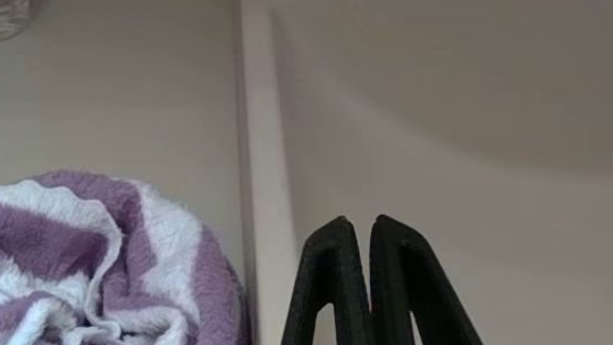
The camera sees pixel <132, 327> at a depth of 26.1 centimetres.
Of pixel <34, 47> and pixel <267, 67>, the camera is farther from pixel <34, 47>.
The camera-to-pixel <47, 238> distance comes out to 29.9 centimetres.
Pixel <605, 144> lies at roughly 48.1 centimetres from the camera.
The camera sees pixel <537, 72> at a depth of 47.0 centimetres.
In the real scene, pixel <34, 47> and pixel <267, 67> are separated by 21.1 centimetres, point to point.
